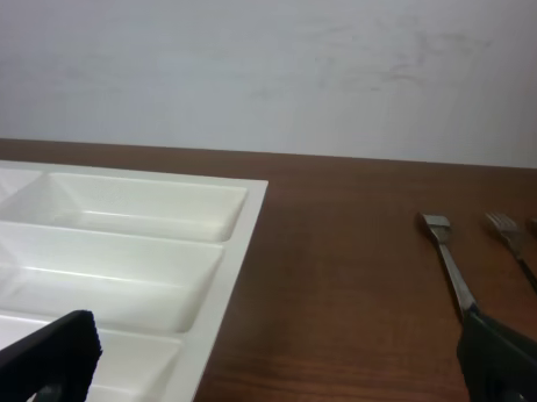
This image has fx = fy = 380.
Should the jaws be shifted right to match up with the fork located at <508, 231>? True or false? True.
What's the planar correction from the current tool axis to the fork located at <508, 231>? 263 millimetres to the right and 146 millimetres down.
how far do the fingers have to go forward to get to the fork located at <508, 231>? 297 millimetres.
